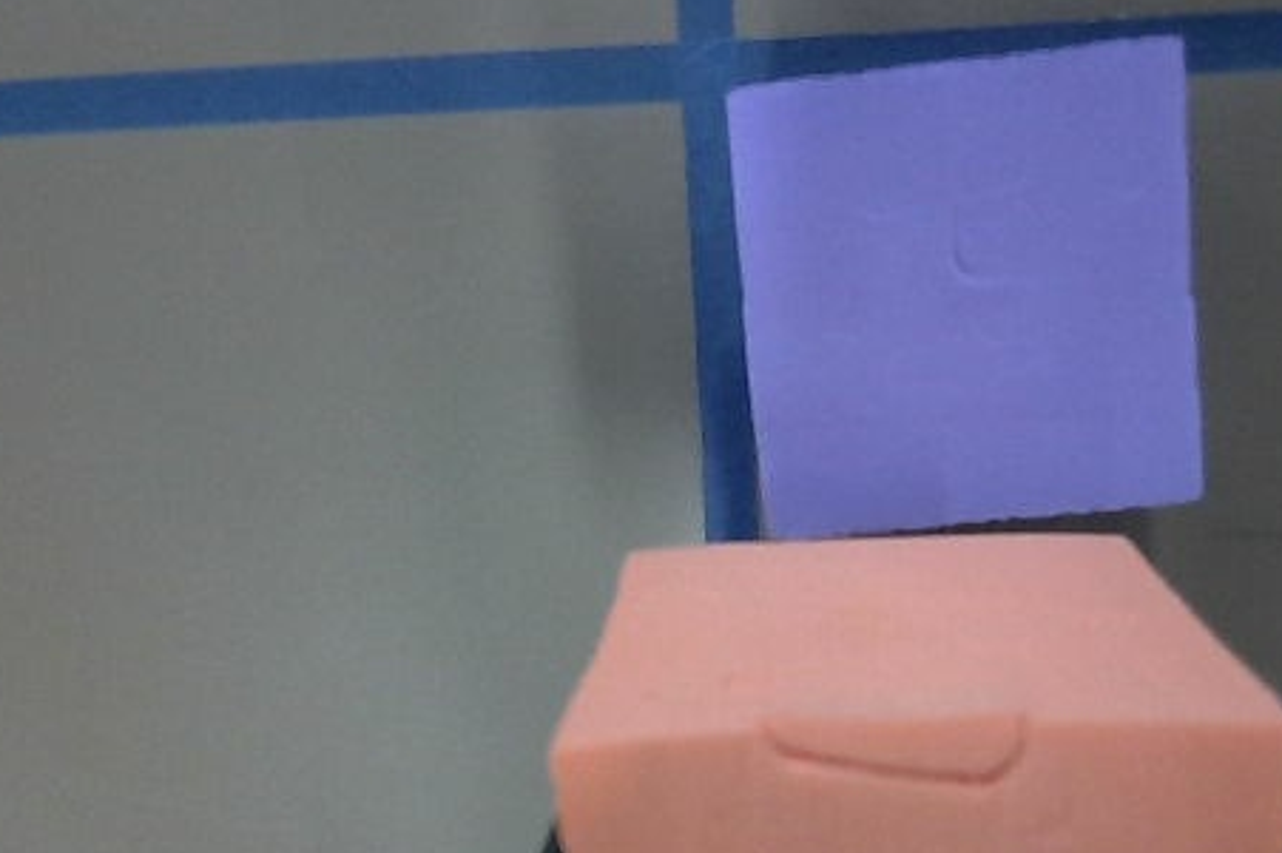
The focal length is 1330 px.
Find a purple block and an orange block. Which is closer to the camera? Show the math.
Purple block: pixel (962, 228), depth ≈ 17.1 cm
Orange block: pixel (930, 811), depth ≈ 11.2 cm
Depths: 11.2 < 17.1
Answer: orange block
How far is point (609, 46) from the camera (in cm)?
23.2
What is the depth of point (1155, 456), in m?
0.174
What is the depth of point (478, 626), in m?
0.253
